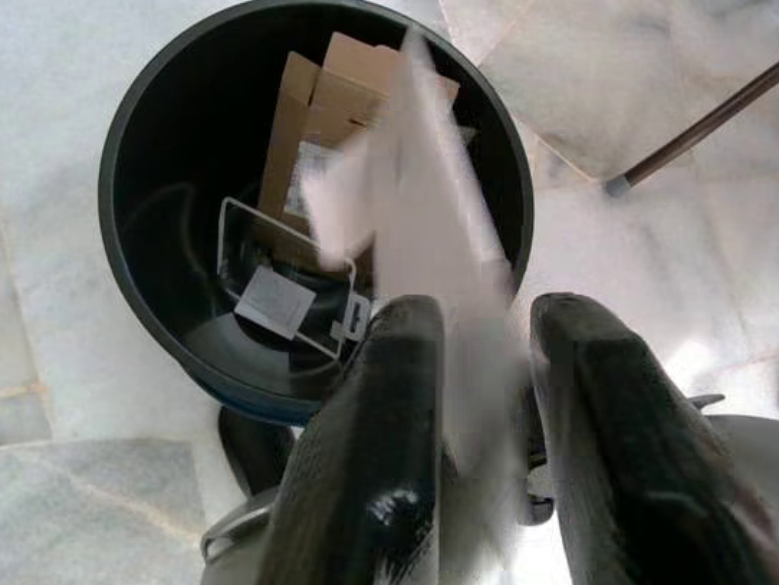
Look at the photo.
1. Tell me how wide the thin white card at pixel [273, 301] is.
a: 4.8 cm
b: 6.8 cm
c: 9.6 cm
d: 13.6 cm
b
